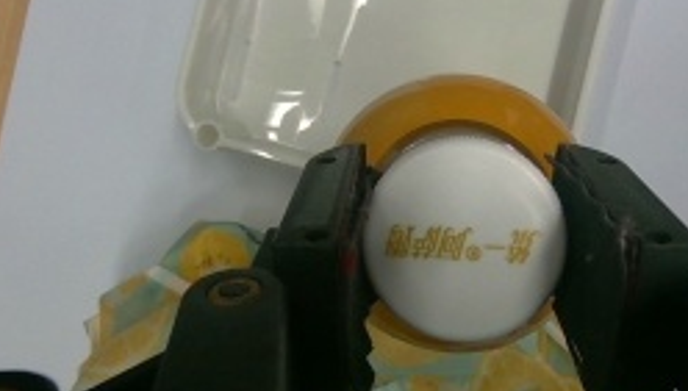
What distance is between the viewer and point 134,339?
272 mm

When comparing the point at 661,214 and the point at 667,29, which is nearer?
the point at 661,214

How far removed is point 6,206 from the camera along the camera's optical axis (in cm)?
39.7

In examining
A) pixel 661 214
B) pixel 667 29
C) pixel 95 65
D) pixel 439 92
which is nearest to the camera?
pixel 661 214

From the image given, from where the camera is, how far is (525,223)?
0.295ft

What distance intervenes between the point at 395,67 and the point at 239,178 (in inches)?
4.39

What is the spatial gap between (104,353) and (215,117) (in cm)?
13.4

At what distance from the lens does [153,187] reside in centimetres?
37.4

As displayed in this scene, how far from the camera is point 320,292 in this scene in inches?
3.10

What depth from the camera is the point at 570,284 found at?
9.1 cm

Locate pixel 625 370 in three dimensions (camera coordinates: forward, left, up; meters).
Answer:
(0.075, -0.036, -0.023)

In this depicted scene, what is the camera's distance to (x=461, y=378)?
0.274m

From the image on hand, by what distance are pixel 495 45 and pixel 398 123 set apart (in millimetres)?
220

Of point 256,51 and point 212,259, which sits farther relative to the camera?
point 256,51

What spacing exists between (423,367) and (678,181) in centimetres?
17.1

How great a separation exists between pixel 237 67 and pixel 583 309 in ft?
0.977

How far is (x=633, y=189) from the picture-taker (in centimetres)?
8.5

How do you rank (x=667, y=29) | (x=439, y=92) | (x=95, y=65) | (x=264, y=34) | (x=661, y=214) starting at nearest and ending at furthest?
(x=661, y=214) < (x=439, y=92) < (x=667, y=29) < (x=264, y=34) < (x=95, y=65)

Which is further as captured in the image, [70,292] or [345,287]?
[70,292]

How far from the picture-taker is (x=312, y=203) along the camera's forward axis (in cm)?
8.9

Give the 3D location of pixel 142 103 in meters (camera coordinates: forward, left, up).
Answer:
(0.373, 0.120, 0.055)

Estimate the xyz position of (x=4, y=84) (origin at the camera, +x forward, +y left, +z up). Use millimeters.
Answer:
(418, 223, 74)

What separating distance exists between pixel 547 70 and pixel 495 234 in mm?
251
